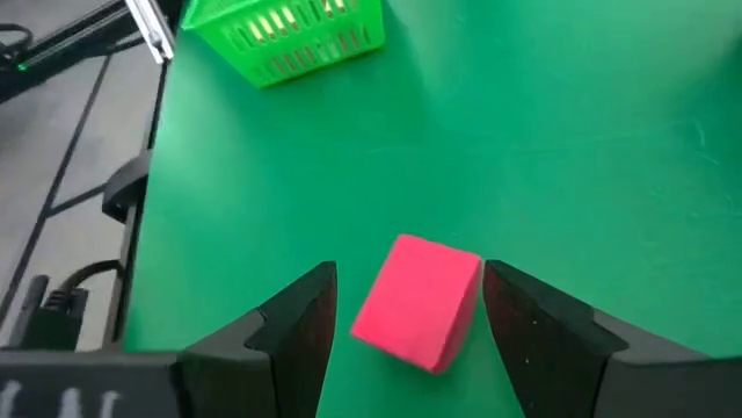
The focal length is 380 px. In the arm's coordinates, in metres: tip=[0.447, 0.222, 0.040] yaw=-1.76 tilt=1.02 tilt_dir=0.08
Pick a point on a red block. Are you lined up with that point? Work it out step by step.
Red block: pixel (417, 304)
Going straight down, the gripper lands at: (421, 291)
Error right in the picture ≈ -0.001 m
Error up in the picture ≈ -0.004 m
Picture right, in the arm's axes = (cos(yaw), sin(yaw)) = (cos(-1.76), sin(-1.76)) = (-0.188, -0.982)
Picture up, in the arm's axes = (-sin(yaw), cos(yaw)) = (0.982, -0.188)
Move = error right · picture right + error up · picture up = -0.001 · (-0.188, -0.982) + (-0.004) · (0.982, -0.188) = (-0.004, 0.002) m
New position = tip + move = (0.447, 0.222) + (-0.004, 0.002) = (0.443, 0.224) m
Distance to move = √((-0.004)² + 0.002²) = 0.004 m
Lined up (within 0.02 m)? 0.004 < 0.02, so yes
